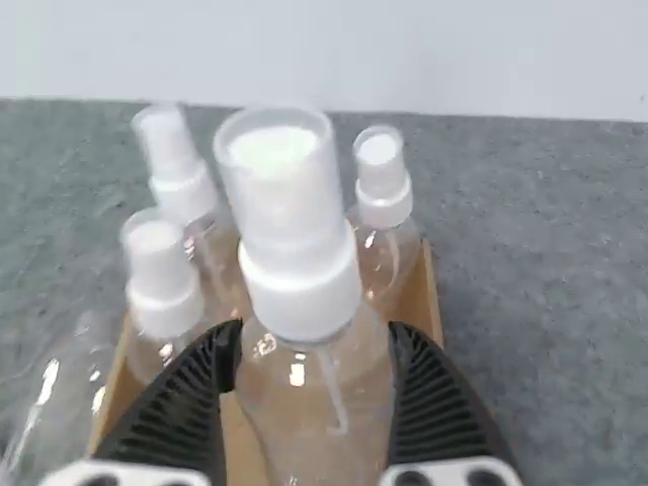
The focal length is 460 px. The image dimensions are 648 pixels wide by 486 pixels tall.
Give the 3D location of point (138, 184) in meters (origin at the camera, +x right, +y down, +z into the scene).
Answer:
(-0.181, -0.055, 0.427)

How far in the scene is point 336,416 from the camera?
117 mm

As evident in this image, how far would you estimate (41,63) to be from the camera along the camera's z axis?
50.3cm

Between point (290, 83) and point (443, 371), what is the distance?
0.449 meters

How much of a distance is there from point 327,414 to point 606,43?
0.467 metres

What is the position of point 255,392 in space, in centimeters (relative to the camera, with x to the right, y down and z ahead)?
(-1.9, 3.7, 11.3)

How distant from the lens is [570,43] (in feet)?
1.412

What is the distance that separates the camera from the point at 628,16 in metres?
0.410

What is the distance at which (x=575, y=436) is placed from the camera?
0.297 metres

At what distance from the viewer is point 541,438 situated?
0.300 m

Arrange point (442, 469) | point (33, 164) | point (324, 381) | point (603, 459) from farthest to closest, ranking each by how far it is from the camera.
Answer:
point (33, 164), point (603, 459), point (324, 381), point (442, 469)

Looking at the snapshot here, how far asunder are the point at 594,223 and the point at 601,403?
170 mm

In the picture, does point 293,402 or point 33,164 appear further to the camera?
point 33,164

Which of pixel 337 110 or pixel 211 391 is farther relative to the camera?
pixel 337 110

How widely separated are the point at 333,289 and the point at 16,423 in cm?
32.1

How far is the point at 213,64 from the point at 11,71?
0.236m

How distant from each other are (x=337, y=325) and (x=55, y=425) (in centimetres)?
29.5

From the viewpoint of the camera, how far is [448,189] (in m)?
0.430

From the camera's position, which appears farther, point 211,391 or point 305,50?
point 305,50

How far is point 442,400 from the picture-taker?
3.71 inches

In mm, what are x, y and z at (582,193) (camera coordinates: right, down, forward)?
(234, -47, 428)

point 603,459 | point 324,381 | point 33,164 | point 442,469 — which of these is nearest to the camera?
point 442,469

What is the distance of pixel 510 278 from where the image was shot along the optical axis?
0.379m
